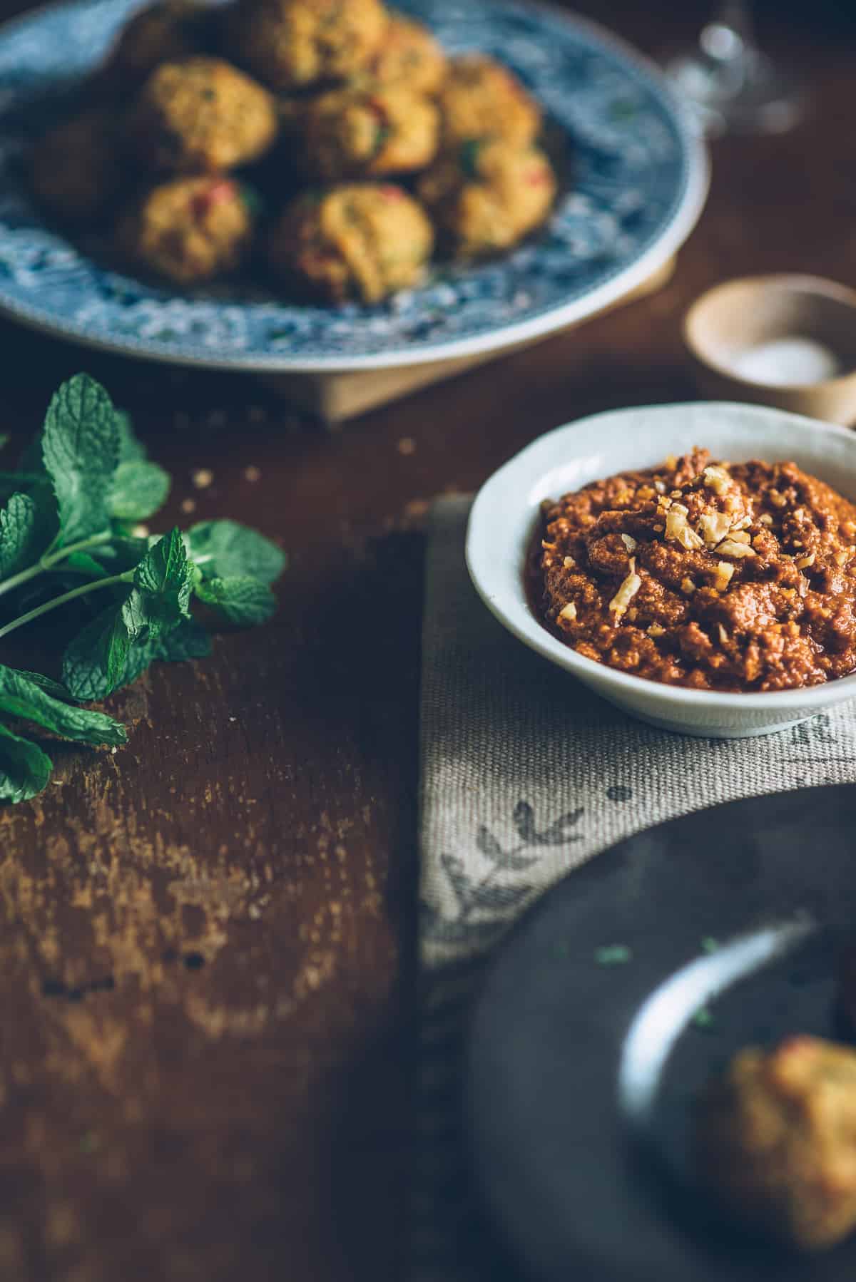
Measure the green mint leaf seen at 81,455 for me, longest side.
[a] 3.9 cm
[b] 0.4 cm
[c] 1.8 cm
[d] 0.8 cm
a
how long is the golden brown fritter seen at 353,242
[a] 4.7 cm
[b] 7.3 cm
a
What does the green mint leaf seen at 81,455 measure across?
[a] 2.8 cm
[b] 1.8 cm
b
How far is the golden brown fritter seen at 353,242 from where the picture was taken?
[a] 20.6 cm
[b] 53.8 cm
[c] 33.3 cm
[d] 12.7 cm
b
